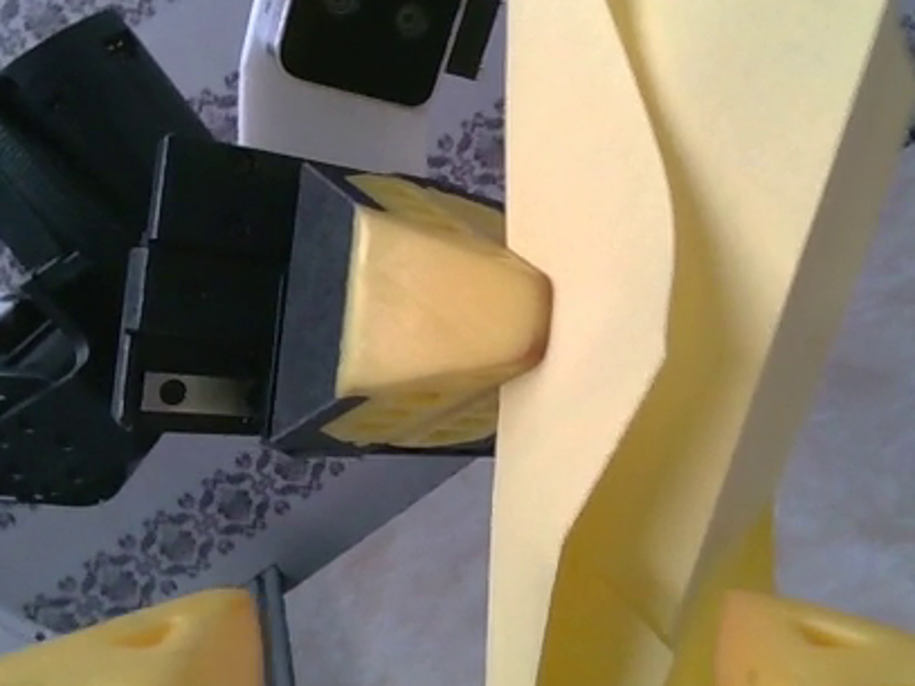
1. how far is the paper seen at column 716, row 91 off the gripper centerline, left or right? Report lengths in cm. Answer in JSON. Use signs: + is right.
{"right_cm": 3.2}
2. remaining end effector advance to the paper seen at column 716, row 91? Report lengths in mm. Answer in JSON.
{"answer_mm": 53}
